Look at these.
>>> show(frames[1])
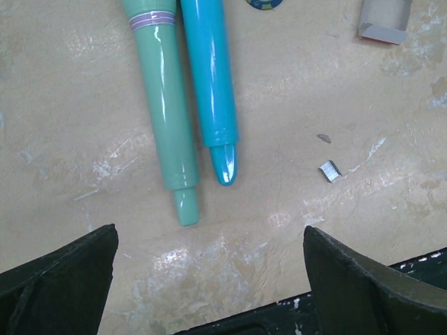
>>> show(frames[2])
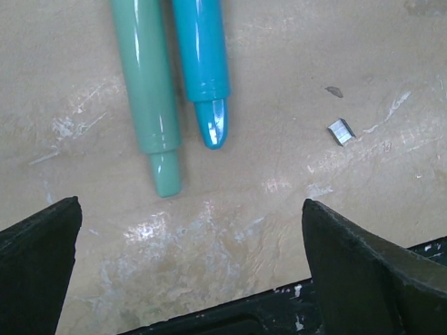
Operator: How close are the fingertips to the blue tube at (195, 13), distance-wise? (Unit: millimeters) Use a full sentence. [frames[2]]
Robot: The gap from the gripper tips to the blue tube at (195, 13) is around 151 mm.
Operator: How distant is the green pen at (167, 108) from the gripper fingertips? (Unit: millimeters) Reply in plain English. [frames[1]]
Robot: Distance from the fingertips to the green pen at (167, 108): 146 mm.
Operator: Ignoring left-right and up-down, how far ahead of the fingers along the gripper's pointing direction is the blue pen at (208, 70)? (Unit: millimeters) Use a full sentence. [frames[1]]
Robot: The forward distance from the fingertips along the gripper's axis to the blue pen at (208, 70) is 156 mm.
